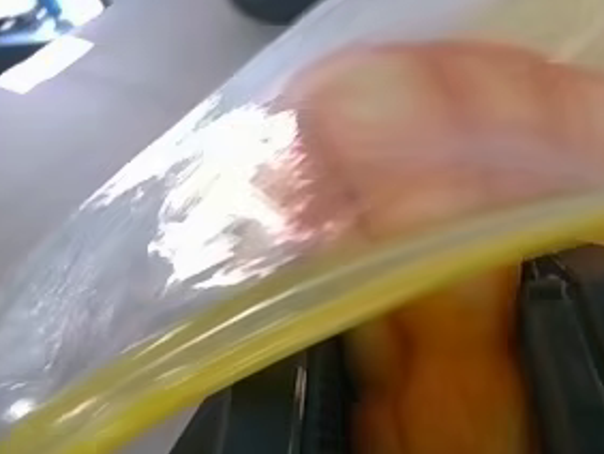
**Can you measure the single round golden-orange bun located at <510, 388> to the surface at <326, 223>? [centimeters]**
Roughly 2.3 cm

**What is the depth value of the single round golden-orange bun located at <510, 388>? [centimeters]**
Roughly 7.2 cm

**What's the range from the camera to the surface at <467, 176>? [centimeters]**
Roughly 8.3 cm

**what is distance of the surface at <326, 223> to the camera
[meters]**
Roughly 0.082 m

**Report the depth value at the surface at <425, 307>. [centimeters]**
Roughly 7.6 cm

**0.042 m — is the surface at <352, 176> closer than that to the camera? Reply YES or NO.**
NO

